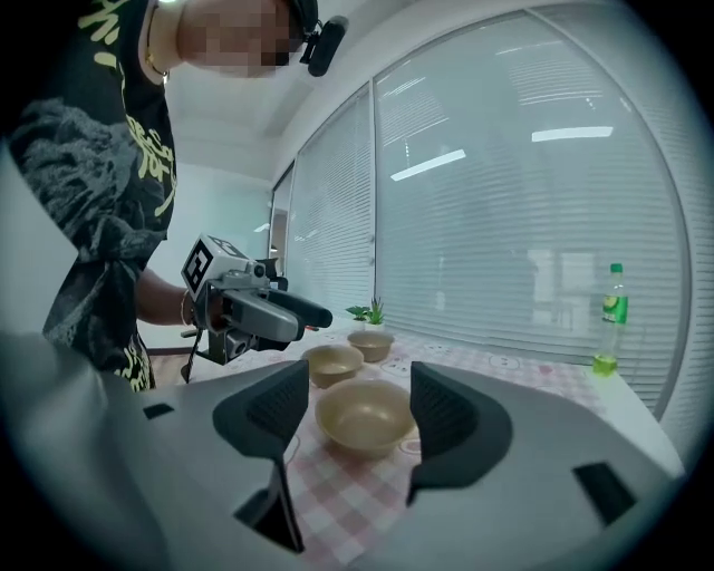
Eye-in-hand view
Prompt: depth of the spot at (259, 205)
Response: Approximately 200.9 cm

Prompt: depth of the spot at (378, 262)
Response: Approximately 70.7 cm

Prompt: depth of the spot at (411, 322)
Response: Approximately 60.5 cm

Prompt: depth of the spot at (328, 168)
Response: Approximately 102.5 cm

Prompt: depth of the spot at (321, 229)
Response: Approximately 105.7 cm

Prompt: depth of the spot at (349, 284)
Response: Approximately 84.7 cm

